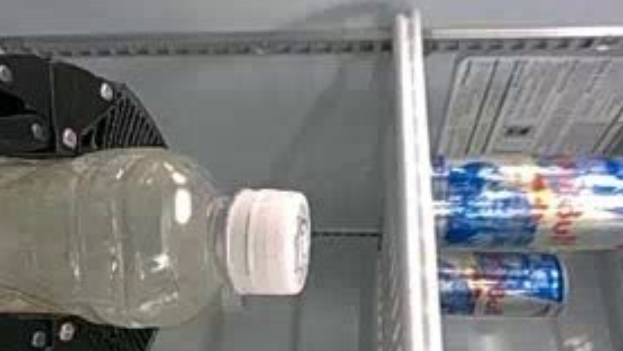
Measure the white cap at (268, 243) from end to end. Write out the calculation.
Real size ~ 3.0 cm
Endpoints: (268, 190), (268, 293)
Size in the image = 293 - 190 = 103 px
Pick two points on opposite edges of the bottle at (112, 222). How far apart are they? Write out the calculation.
Real size ~ 4.9 cm
Endpoints: (112, 151), (112, 325)
Size in the image = 325 - 151 = 174 px
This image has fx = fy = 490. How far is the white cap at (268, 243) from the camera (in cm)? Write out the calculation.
Distance = focal length * real size / size in the image = 490 * 3.0 / 103 = 14.3 cm
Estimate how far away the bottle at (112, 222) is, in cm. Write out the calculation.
Distance = focal length * real size / size in the image = 490 * 4.9 / 174 = 13.8 cm
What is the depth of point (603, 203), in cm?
25.1
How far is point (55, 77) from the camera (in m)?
0.13
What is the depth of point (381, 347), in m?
0.52
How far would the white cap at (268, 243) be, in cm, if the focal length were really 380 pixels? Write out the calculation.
Distance = focal length * real size / size in the image = 380 * 3.0 / 103 = 11.1 cm
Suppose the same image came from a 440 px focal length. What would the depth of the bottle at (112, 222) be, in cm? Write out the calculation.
Distance = focal length * real size / size in the image = 440 * 4.9 / 174 = 12.4 cm
